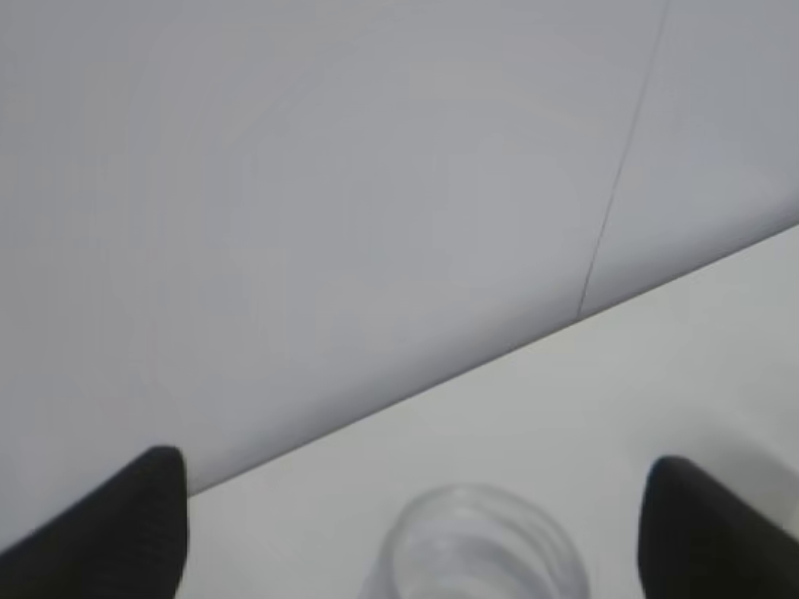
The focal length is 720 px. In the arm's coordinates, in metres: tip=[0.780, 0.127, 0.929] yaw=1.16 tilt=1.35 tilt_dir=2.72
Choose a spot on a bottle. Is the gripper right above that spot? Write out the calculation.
Bottle: pixel (471, 583)
Going straight down, the gripper lands: below the picture
Error right in the picture ≈ 0.034 m
Error up in the picture ≈ 0.101 m
Picture right, in the arm's axes = (cos(yaw), sin(yaw)) = (cos(1.16), sin(1.16)) = (0.399, 0.917)
Picture up, in the arm's axes = (-sin(yaw), cos(yaw)) = (-0.917, 0.399)
Move = error right × picture right + error up × picture up = 0.034 × (0.399, 0.917) + 0.101 × (-0.917, 0.399) = (-0.079, 0.071) m
Target = tip + move = (0.780, 0.127) + (-0.079, 0.071) = (0.701, 0.198) m
Distance to move = √((-0.079)² + 0.071²) = 0.106 m
Lined up (within 0.02 m)? 0.106 ≥ 0.02, so no
